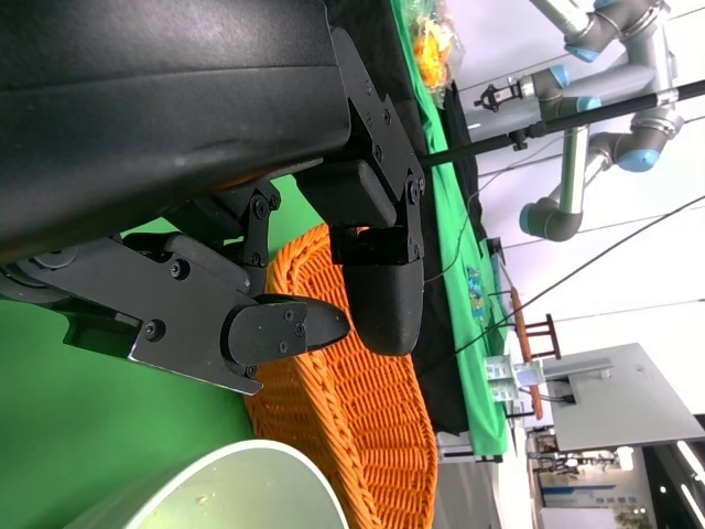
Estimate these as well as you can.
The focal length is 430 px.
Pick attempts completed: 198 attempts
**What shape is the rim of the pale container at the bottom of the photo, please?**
The rim is round, appearing as an oval from this angle.

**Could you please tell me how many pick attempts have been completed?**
198 pick attempts have been completed.

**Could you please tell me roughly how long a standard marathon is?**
About 42.2 kilometres

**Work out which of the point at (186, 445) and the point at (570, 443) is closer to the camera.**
the point at (186, 445)

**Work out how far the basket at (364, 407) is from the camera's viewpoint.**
0.46m

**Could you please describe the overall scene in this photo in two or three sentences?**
A black robotic gripper reaches in over a green surface, with an orange woven basket and a pale round-rimmed container close by. The view is turned sideways, and a jointed robot arm with blue caps appears at the upper right. In the background there are a large grey panel, some bright lights and more of an indoor room.

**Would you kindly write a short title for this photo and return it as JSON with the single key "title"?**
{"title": "Robot Gripper at a Green Work Surface"}

